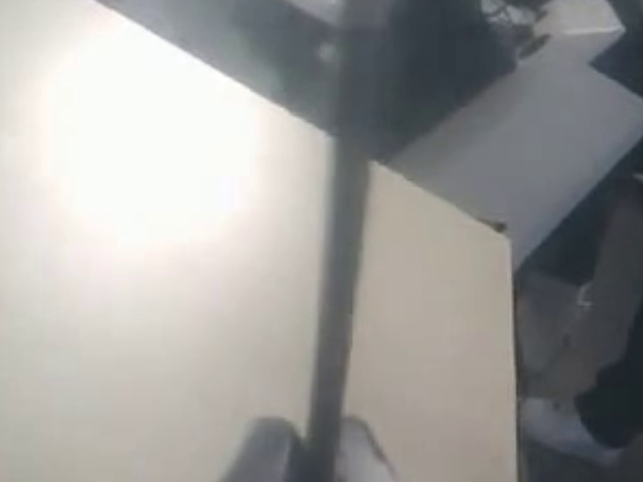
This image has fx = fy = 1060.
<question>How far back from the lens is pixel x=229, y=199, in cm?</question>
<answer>69.5 cm</answer>
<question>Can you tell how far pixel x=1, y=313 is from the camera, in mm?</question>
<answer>485 mm</answer>
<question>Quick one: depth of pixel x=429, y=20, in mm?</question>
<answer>1856 mm</answer>
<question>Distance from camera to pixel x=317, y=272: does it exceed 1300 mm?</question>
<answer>no</answer>
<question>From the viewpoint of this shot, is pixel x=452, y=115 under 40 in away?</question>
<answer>no</answer>
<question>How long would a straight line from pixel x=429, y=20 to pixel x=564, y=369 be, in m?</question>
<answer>0.877 m</answer>
